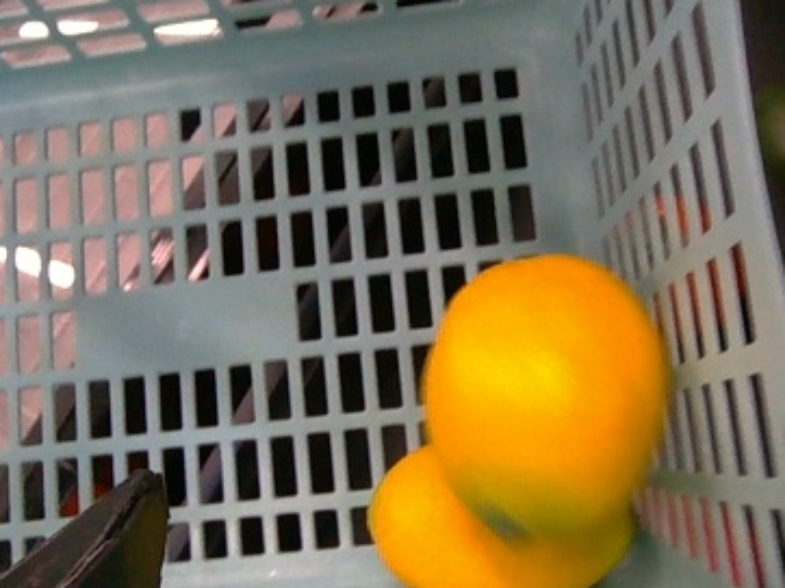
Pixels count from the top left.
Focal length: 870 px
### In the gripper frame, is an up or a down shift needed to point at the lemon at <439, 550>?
down

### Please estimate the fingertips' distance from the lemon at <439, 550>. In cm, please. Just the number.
18.3

